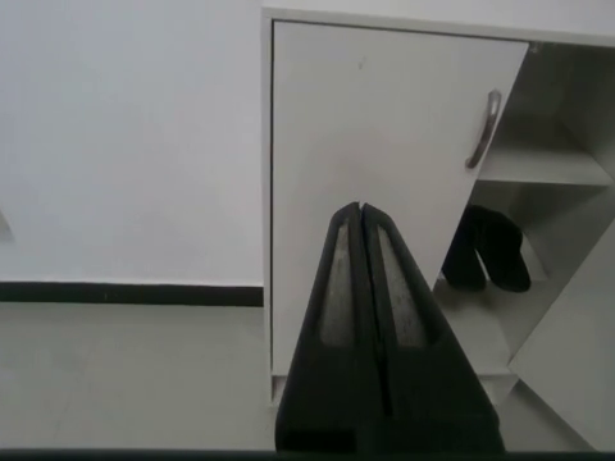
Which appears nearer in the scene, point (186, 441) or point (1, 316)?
point (186, 441)

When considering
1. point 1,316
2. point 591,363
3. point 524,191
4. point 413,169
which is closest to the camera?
point 413,169

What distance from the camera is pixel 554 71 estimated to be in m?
0.605

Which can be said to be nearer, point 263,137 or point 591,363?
point 263,137

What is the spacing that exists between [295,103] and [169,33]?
1.028ft

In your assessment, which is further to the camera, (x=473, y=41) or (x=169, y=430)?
(x=169, y=430)

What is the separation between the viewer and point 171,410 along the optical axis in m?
0.766

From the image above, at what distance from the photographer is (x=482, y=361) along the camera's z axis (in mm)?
735

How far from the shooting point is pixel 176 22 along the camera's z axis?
1.851 feet

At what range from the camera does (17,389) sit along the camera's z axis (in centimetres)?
78.5

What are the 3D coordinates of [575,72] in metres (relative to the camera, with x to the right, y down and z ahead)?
(0.396, -0.234, 0.598)

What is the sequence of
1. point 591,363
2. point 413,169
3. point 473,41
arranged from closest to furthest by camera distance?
point 473,41 < point 413,169 < point 591,363

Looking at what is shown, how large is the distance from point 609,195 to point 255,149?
50.6cm

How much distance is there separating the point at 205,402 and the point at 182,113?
1.683 ft

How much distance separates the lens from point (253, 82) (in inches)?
24.12

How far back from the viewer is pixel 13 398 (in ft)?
2.541

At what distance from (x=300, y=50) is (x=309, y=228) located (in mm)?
190

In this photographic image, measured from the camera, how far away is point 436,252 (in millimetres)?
505

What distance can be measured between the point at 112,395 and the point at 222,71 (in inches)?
23.97

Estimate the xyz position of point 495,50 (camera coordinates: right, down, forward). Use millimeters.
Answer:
(158, -151, 345)

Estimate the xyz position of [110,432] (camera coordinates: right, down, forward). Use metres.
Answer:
(-0.341, 0.351, 0.735)

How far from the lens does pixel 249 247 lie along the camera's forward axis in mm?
823

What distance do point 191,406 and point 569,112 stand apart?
80.0 cm
